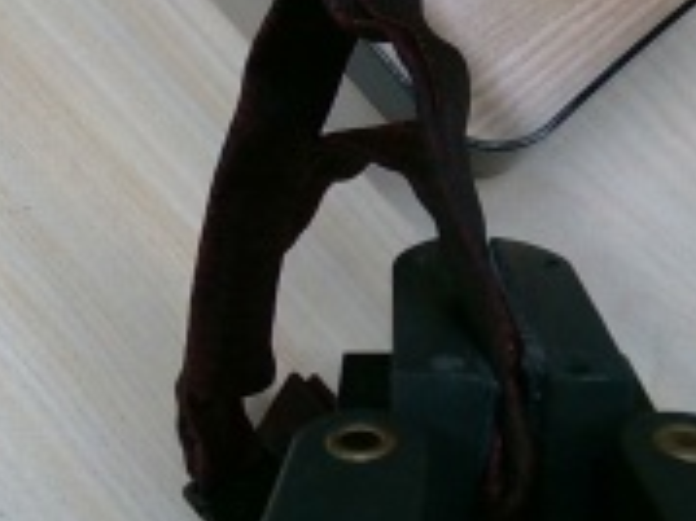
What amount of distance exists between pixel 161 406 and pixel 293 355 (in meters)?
0.033

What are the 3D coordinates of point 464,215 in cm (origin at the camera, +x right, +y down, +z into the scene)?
(1.2, -0.5, 8.8)

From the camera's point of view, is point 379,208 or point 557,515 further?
point 379,208

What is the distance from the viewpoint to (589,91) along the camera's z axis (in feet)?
0.679

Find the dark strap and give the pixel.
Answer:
(246,204)

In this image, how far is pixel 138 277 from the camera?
20.8 cm

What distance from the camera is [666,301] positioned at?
212 millimetres

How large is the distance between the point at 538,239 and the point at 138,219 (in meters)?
0.100

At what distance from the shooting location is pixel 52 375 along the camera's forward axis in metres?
0.203

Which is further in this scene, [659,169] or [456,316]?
[659,169]

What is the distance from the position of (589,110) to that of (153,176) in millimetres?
114

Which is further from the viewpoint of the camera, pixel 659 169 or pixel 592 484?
pixel 659 169

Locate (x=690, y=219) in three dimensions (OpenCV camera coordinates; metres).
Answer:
(0.090, -0.011, 0.216)

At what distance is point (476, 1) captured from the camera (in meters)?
0.215

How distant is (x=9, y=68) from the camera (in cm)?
21.6

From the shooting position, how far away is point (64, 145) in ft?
0.699

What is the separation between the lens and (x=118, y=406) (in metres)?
0.202

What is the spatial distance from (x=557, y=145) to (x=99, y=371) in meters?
0.128
